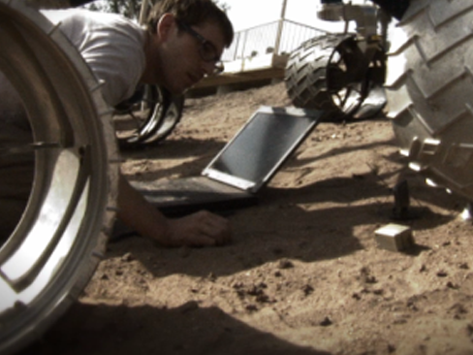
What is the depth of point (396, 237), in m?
2.211
